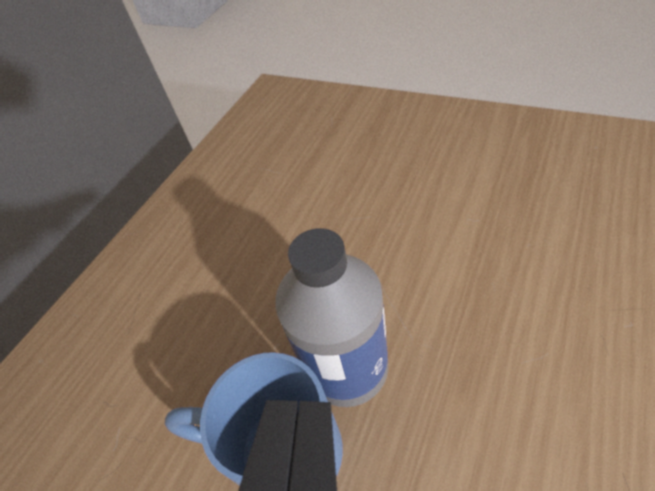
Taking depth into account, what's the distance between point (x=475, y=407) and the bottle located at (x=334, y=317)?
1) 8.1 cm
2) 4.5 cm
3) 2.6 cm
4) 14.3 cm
4)
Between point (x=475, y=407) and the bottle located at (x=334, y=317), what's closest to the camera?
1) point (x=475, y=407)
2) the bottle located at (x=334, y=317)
2)
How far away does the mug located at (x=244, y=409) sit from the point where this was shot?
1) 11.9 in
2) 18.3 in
1)
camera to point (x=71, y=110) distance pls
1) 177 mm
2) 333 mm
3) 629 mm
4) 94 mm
3)
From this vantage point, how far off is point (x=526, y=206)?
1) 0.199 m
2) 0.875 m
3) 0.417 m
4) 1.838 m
3)
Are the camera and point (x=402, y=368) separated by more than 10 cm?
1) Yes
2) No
1)
